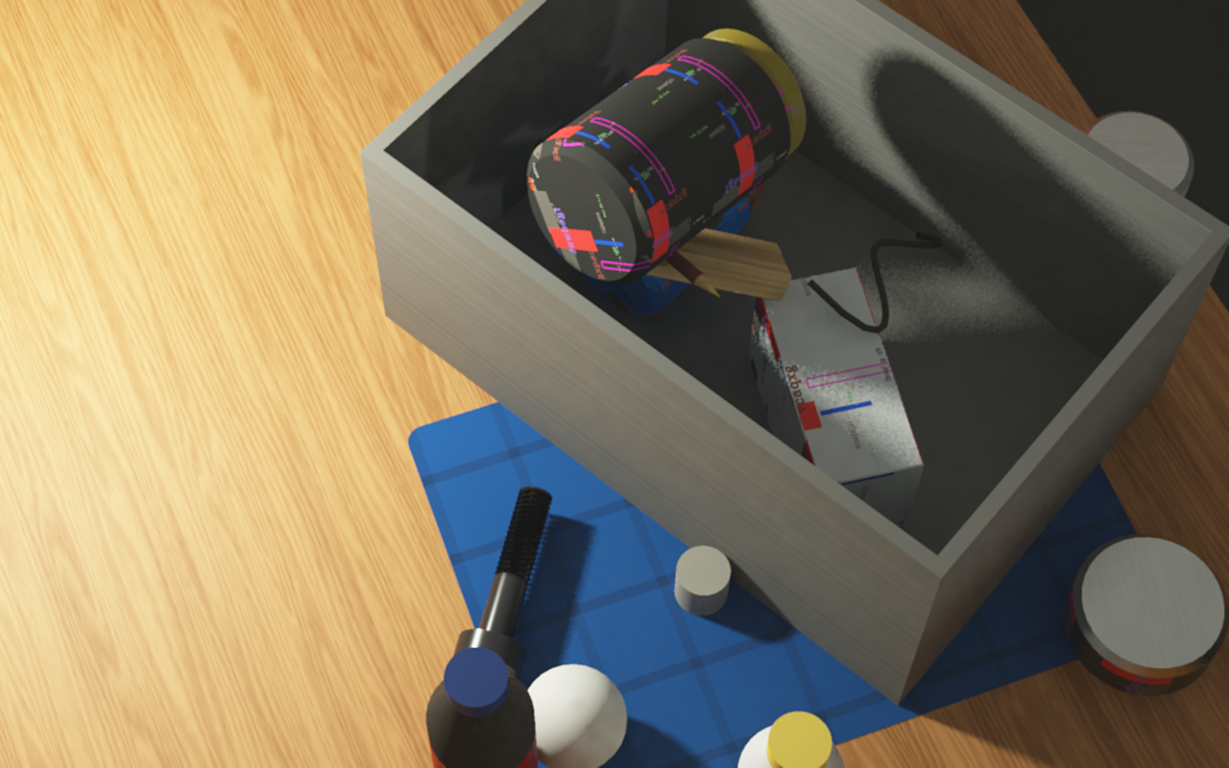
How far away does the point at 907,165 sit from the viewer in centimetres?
131.6

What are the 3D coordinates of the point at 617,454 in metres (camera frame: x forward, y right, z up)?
(1.236, 0.002, -0.039)

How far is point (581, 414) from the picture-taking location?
1.23 metres

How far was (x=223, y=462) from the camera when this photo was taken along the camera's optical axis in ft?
4.21

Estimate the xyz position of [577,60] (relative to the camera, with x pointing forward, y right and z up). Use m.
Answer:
(1.314, -0.022, 0.190)

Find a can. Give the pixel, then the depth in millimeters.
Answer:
(1146, 614), 1206 millimeters

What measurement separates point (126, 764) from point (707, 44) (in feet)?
1.62

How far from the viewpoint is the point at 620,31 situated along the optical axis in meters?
1.34

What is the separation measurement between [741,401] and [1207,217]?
0.29m

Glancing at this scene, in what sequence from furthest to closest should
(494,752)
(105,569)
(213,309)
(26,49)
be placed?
1. (26,49)
2. (213,309)
3. (105,569)
4. (494,752)

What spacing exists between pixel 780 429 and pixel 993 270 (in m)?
0.17

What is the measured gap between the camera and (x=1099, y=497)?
127.9 centimetres

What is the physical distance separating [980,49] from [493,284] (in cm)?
42.0

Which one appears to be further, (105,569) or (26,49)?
(26,49)

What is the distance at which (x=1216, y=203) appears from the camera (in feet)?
6.28

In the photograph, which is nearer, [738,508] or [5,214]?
[738,508]

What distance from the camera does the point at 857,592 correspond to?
1146mm

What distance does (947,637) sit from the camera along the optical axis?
3.981 ft
